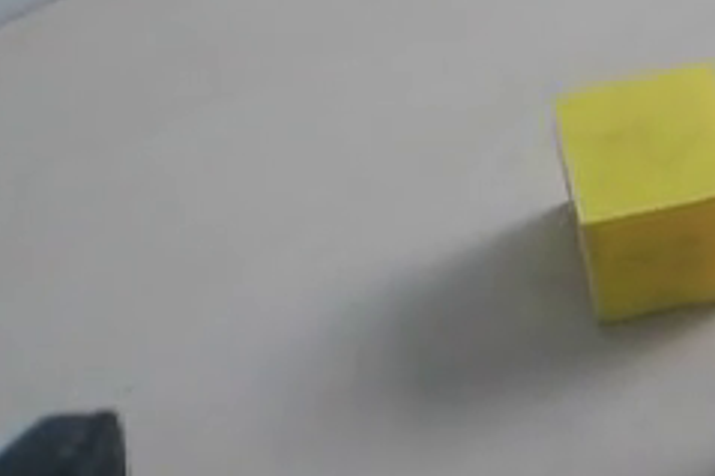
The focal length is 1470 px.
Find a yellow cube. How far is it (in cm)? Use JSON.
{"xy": [662, 178], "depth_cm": 48.7}
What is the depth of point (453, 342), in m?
0.532
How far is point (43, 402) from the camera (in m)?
0.546
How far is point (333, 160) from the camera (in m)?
0.600
